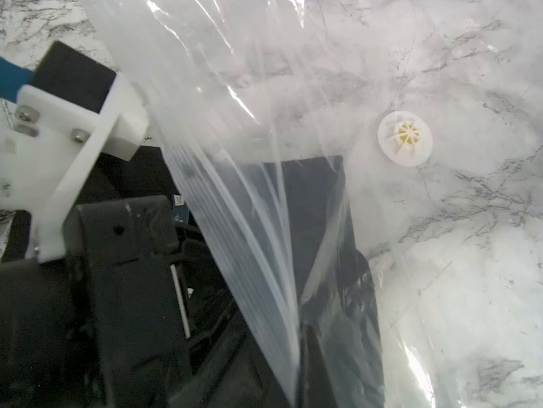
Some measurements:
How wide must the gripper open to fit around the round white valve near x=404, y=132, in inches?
roughly 2.2in
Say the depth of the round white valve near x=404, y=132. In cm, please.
roughly 28.2cm
